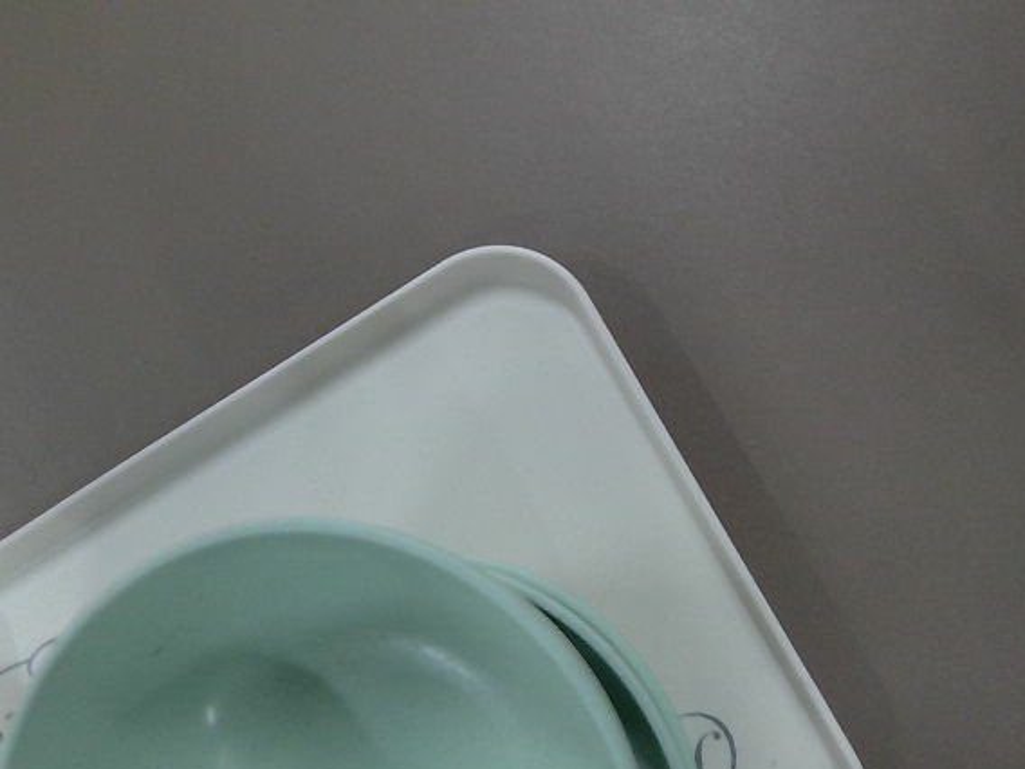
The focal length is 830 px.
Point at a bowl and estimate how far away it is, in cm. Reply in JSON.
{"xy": [302, 694], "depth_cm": 22.2}
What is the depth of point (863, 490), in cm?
24.9
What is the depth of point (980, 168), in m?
0.250
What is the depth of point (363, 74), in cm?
29.1
